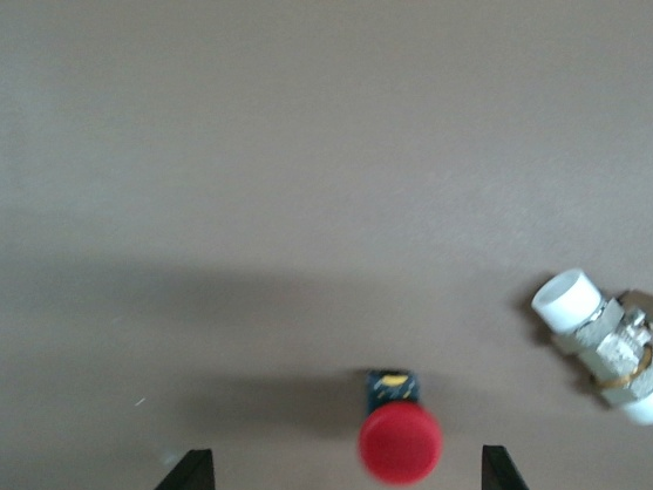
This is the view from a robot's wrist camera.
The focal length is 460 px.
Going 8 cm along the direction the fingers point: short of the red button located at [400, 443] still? no
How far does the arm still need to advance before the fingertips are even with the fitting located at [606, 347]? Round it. 9 cm
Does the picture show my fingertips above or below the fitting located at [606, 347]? below
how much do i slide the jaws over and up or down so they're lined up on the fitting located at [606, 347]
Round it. right by 14 cm, then up by 2 cm
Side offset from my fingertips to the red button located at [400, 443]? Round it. right by 2 cm
